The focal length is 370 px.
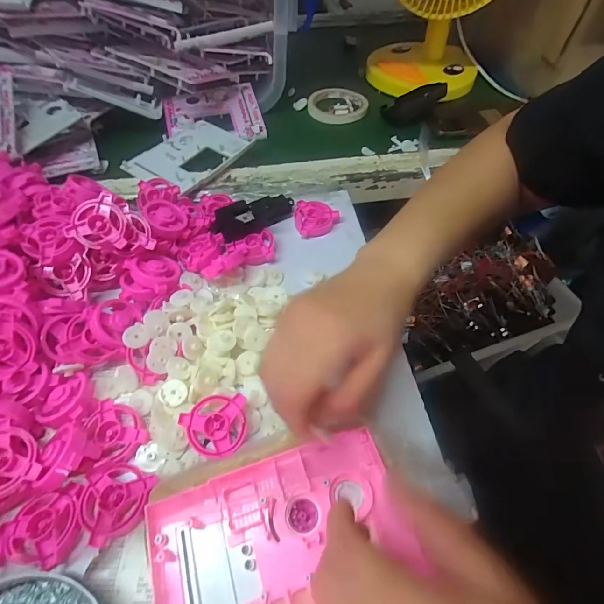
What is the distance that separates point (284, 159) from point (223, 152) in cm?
9.3

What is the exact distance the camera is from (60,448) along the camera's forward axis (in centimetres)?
28.5

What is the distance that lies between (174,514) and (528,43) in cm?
77.7

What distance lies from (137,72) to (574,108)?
531mm

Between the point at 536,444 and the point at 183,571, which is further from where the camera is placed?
the point at 536,444

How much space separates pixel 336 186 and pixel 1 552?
0.482 meters

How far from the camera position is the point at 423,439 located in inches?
11.94

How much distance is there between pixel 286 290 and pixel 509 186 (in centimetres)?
23.1

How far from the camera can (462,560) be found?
167 millimetres

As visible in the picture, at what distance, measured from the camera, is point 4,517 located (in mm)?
278

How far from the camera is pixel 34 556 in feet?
0.818

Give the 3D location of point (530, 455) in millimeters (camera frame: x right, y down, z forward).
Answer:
(208, 140, 336)

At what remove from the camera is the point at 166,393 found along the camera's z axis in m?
0.314

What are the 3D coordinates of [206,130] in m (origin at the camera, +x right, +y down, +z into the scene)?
(-0.138, -0.248, 0.532)

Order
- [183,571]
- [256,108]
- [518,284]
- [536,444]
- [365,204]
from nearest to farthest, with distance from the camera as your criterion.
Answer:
[183,571], [536,444], [365,204], [256,108], [518,284]

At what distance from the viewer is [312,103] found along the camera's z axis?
2.029 ft

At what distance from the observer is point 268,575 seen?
235 mm

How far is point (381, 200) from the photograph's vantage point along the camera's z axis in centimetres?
53.1

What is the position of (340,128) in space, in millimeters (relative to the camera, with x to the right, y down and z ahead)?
(63, -285, 604)

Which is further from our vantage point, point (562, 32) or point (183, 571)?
point (562, 32)

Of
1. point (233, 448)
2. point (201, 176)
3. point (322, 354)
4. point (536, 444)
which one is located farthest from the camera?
point (201, 176)

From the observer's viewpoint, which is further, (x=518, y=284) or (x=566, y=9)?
(x=518, y=284)

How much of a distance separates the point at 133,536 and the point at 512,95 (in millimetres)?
805
